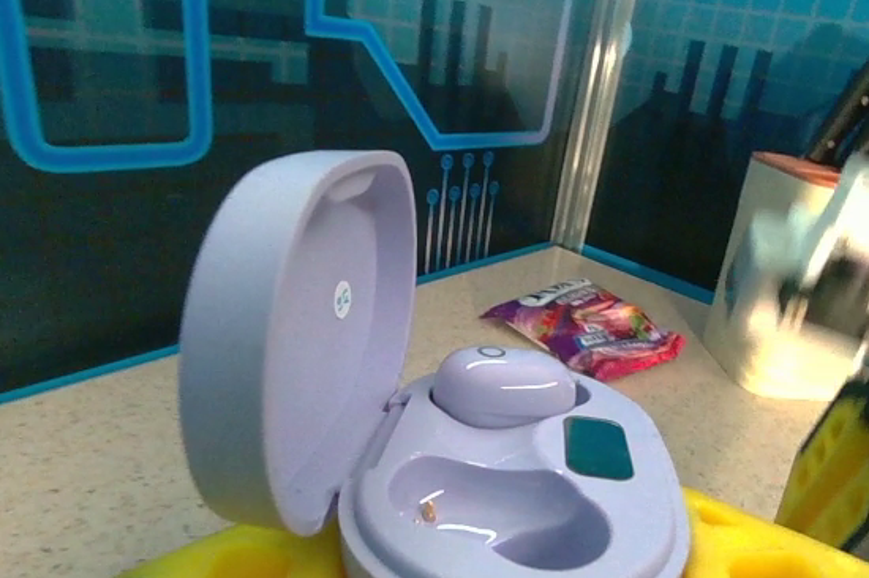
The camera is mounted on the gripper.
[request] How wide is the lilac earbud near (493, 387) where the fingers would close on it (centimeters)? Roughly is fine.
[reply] About 1 centimeter.
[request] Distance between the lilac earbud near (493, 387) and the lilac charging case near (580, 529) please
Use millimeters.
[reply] ~24 millimeters
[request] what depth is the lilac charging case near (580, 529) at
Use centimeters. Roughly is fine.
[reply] Its depth is about 7 centimeters.
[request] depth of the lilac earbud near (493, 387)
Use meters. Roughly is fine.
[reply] That's 0.08 meters.
